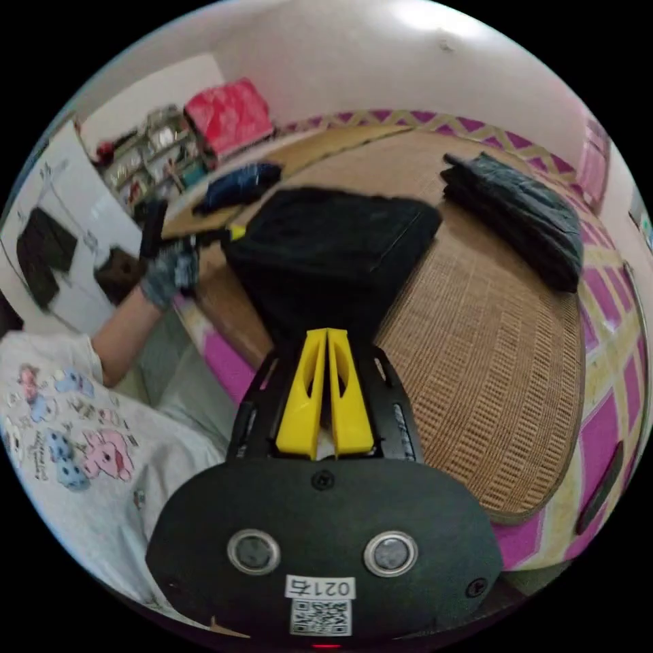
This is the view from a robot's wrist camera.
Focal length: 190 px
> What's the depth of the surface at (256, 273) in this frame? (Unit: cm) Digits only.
30.2
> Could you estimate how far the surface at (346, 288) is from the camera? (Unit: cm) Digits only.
24.3
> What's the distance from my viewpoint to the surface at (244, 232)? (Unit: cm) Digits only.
37.7
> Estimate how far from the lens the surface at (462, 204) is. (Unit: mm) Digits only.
311
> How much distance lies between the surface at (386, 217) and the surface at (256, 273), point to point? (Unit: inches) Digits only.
9.6
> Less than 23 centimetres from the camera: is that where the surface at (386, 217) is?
Nope
